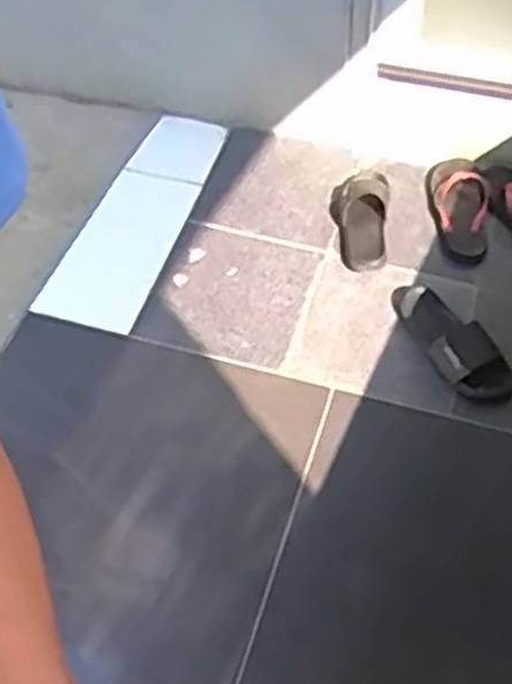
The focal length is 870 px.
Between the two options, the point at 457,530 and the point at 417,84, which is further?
the point at 417,84

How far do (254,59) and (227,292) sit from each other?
53.0 centimetres

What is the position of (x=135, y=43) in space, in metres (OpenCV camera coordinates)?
(-0.269, -0.665, 1.953)

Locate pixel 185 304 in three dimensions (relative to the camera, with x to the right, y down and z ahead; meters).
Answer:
(-0.132, -0.070, 1.644)

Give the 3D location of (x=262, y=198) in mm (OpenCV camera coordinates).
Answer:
(14, -295, 1793)

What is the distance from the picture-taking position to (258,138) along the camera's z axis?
1880mm

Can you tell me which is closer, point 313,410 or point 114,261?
point 313,410

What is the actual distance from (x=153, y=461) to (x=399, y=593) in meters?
0.491

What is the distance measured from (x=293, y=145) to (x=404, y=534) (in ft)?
2.886

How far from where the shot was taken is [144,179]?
1.840 meters

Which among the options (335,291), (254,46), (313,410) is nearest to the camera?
(313,410)

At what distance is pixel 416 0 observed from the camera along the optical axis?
1654mm

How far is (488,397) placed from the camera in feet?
4.796

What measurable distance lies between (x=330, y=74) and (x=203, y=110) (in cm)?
34.8

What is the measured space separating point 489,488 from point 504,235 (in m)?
0.520

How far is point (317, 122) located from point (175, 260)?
0.452 meters

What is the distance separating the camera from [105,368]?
5.244 feet

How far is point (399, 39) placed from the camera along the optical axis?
5.495 feet

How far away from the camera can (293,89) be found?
180.3 centimetres

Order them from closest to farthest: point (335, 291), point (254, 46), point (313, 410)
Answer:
1. point (313, 410)
2. point (335, 291)
3. point (254, 46)

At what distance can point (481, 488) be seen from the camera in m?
1.437

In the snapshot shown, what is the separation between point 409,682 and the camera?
1531 mm

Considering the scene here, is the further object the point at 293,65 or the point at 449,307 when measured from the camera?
the point at 293,65
